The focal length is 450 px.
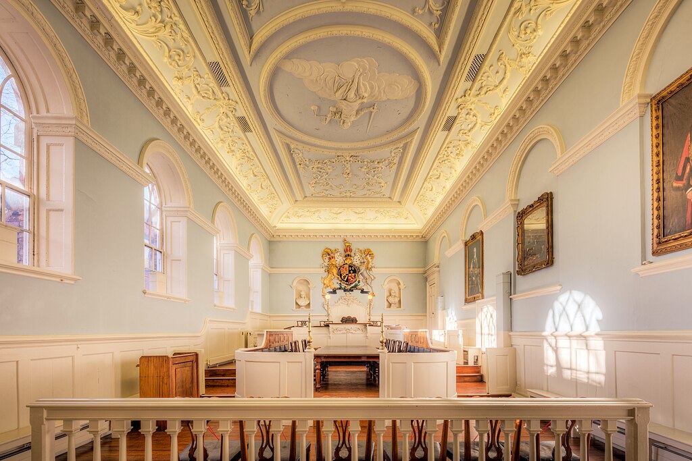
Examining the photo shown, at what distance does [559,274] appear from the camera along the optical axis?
22.7 ft

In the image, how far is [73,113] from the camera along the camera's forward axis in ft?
17.6

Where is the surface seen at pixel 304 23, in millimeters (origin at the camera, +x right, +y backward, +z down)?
(-681, -7391, -3398)

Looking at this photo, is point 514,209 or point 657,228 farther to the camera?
point 514,209

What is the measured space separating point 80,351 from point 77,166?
7.35 feet

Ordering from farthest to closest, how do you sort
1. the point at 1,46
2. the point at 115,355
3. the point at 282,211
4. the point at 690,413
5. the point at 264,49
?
the point at 282,211 > the point at 264,49 > the point at 115,355 > the point at 1,46 > the point at 690,413

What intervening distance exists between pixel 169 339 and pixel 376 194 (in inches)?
433

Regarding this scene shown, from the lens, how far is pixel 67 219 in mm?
5332

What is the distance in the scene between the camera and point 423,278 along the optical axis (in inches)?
805

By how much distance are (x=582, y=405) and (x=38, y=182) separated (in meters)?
5.86

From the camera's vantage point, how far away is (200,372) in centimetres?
794

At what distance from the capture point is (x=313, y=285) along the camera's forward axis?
66.0 feet

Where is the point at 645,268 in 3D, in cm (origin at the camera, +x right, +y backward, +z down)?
(314, -473, 40)

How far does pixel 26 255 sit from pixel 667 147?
6.92 meters

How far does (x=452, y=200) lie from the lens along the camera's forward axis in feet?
46.3

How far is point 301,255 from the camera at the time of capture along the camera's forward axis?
2031 cm

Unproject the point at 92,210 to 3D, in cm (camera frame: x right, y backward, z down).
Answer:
(-330, -586, -25)

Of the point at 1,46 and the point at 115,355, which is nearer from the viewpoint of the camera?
the point at 1,46

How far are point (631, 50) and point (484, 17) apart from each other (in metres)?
2.33

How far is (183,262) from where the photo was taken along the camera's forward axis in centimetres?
929

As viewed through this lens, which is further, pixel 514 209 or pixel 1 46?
pixel 514 209

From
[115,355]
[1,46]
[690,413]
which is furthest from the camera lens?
[115,355]

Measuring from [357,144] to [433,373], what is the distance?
7.34 metres
